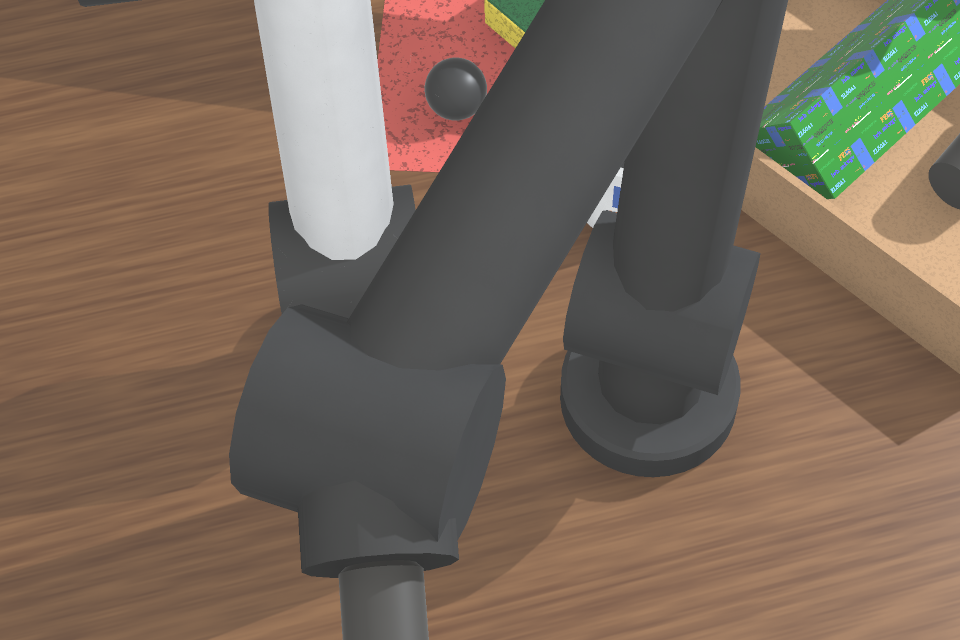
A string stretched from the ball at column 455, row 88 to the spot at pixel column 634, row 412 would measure 33 cm.
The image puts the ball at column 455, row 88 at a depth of 142 cm.
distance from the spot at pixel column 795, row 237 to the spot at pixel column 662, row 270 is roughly 29 cm
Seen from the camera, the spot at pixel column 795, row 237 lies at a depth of 137 cm.
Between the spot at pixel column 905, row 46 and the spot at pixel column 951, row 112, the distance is 11 cm.
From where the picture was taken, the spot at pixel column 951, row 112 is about 145 cm away.
